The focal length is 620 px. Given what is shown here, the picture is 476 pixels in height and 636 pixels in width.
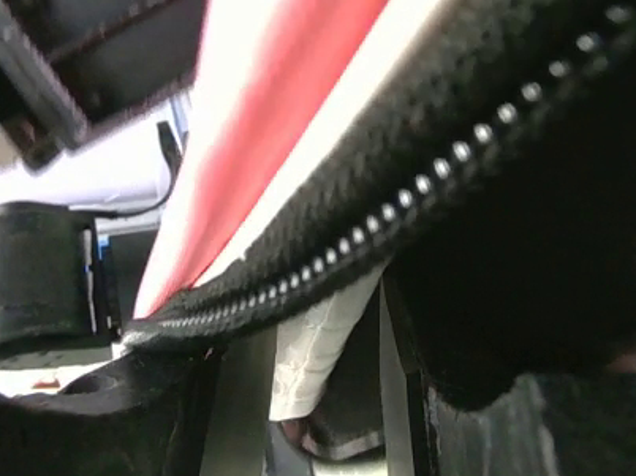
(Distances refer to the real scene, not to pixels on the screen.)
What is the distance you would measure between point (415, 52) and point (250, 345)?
55 mm

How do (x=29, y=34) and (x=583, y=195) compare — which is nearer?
(x=583, y=195)

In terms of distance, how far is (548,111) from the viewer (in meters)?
0.059

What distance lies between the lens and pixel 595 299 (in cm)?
11.0

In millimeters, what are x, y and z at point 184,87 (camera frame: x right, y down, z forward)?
(-38, -43, 175)

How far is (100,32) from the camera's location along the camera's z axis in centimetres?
16.6

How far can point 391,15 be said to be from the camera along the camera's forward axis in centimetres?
6.9

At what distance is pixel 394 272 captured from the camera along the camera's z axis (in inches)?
5.05

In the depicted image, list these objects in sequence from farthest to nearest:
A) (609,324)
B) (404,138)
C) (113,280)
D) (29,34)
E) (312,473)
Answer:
(113,280) > (312,473) > (29,34) > (609,324) > (404,138)

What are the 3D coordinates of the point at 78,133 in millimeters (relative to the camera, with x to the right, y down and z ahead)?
(-63, -28, 166)

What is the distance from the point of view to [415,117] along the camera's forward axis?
6.6 centimetres

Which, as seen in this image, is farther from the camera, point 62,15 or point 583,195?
point 62,15

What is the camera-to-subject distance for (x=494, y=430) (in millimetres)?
39

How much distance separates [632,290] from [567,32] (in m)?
0.065

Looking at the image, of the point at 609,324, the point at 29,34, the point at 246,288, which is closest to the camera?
the point at 246,288

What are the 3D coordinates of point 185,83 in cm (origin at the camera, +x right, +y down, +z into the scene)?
(-3.7, -4.4, 17.4)

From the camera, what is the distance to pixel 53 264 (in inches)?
13.37

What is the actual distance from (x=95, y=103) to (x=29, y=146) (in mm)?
22

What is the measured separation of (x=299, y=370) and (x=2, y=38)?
110mm

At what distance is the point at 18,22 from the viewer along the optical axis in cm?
15.4

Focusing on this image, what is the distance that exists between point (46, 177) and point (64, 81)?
531 millimetres

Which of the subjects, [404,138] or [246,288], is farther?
[246,288]

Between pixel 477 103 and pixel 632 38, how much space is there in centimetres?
1.5
